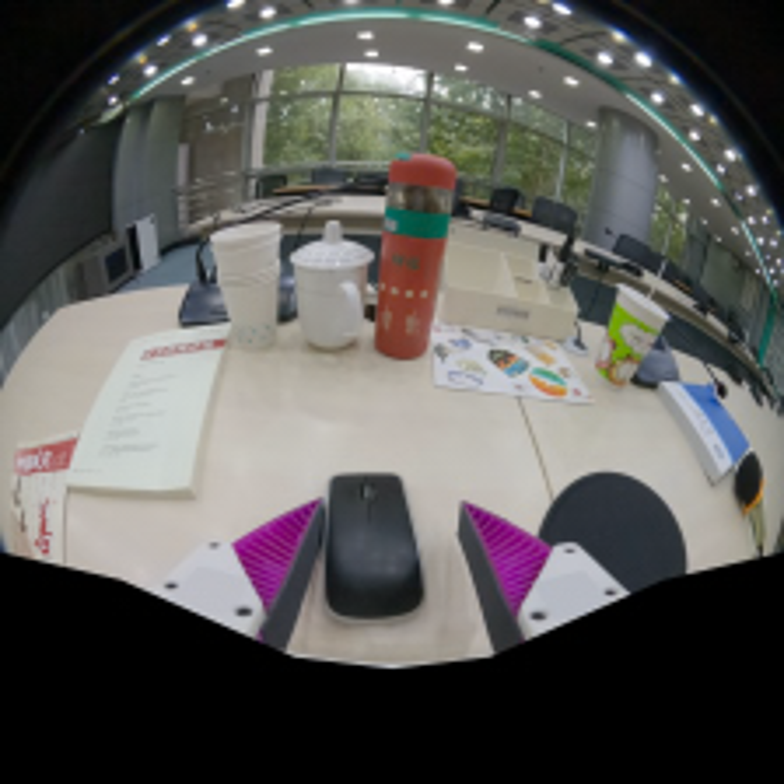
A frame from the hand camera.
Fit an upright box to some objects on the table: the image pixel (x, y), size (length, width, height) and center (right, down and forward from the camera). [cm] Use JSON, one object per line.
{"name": "black computer mouse", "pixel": [372, 565], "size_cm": [9.5, 5.3, 3.6], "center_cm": [-1.3, 9.4, 17.1]}

